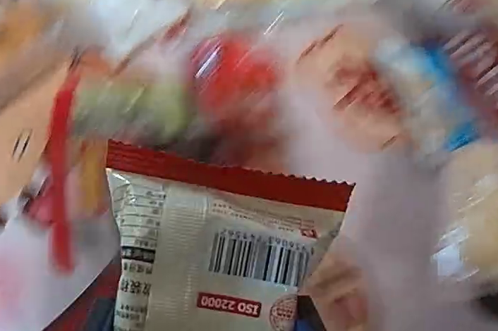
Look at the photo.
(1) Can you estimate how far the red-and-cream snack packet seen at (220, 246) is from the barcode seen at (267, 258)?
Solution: 1.2 cm
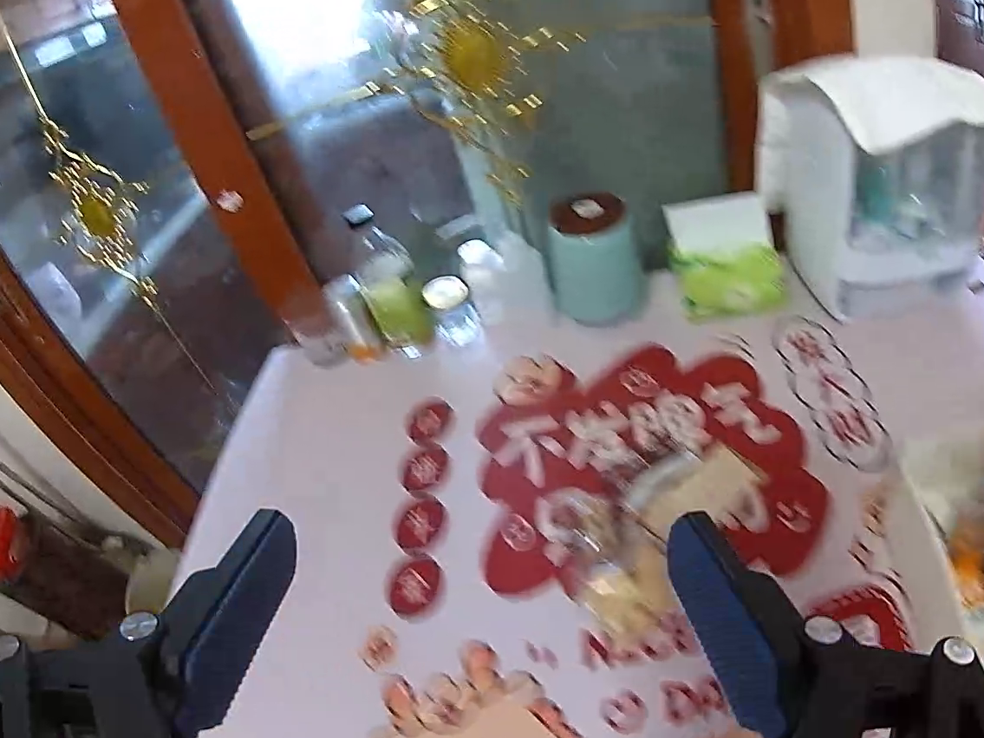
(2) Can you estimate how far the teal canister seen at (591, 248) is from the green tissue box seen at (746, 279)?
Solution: 18.6 cm
